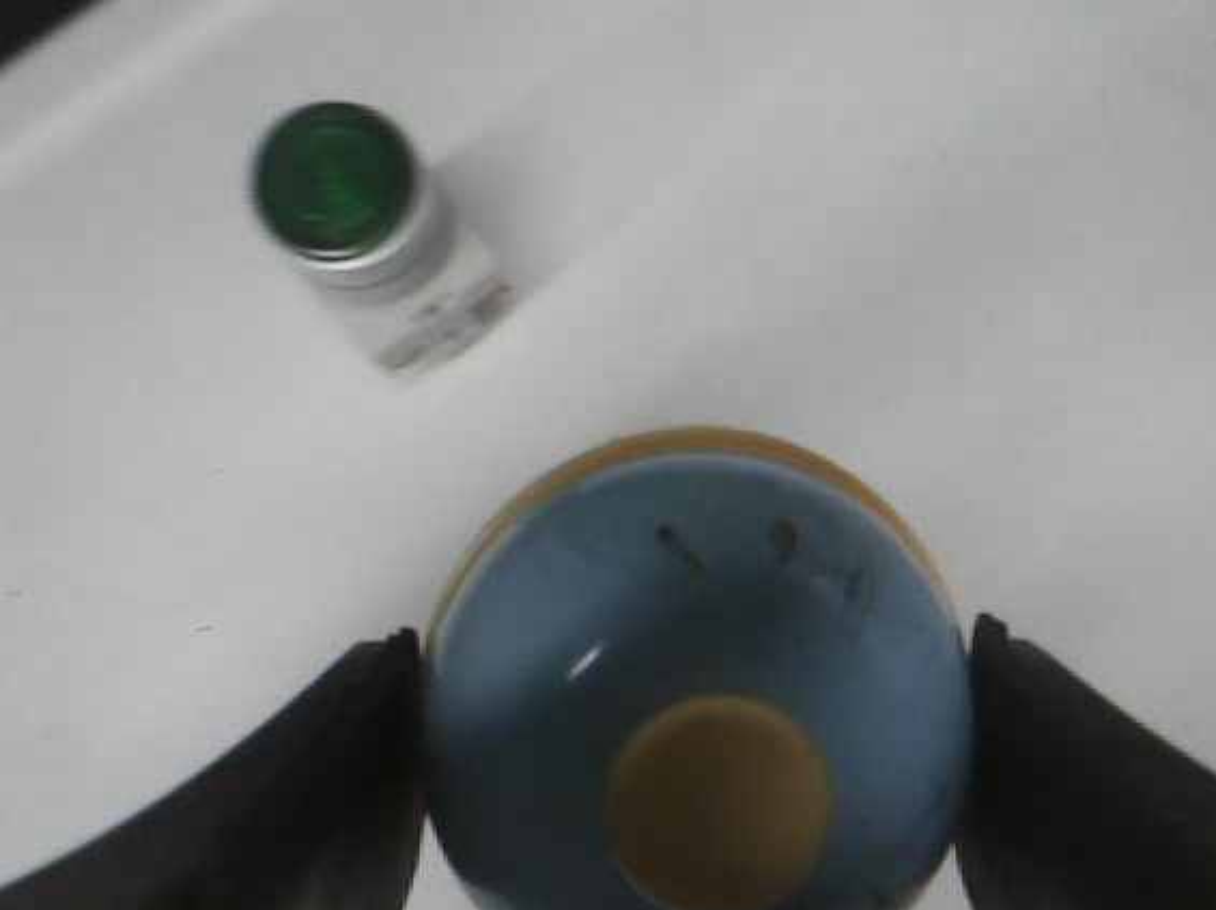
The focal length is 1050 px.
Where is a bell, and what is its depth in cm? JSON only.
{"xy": [698, 723], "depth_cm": 9.2}
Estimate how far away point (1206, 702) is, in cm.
24.9
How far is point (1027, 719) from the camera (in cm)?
9.7
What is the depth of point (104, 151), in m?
0.240
